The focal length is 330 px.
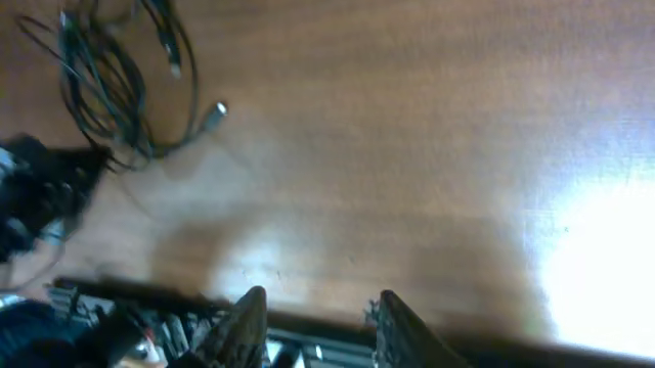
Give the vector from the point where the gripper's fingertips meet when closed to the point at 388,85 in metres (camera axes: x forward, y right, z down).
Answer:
(0.166, 0.050, -0.112)

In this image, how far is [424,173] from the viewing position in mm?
274

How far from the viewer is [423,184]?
278 millimetres

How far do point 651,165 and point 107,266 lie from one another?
0.618 meters

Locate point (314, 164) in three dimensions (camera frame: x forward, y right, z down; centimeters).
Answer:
(30.8, -0.9, -1.8)

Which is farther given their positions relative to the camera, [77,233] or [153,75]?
[77,233]

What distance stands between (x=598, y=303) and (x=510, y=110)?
171 mm

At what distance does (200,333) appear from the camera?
424 mm

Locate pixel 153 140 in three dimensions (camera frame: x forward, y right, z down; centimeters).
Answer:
(37.0, -19.2, -4.8)

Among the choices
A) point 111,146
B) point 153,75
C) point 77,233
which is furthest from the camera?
point 77,233

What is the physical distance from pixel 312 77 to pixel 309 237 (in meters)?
0.157

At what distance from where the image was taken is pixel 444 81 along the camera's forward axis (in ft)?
0.804

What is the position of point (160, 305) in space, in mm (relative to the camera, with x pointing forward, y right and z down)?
(441, -220, 163)

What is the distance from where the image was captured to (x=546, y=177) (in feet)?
0.798

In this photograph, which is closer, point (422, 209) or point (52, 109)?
point (422, 209)

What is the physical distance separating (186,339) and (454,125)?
41.7 cm

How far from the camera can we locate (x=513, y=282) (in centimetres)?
27.9

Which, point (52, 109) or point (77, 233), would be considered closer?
point (52, 109)

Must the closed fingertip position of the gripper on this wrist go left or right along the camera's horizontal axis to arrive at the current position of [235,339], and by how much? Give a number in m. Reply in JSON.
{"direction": "left", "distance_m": 0.017}

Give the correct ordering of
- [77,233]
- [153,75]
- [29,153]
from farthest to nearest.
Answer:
[77,233] > [153,75] > [29,153]

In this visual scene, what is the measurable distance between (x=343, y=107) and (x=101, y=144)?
1.030 ft

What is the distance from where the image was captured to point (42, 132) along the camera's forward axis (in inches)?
17.15

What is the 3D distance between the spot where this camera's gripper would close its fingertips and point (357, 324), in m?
0.289

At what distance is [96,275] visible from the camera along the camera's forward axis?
510 mm

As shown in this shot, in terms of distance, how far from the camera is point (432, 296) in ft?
1.023

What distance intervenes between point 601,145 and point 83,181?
430 mm

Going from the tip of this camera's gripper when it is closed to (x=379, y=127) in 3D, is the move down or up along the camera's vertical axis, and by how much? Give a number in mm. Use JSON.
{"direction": "up", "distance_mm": 81}
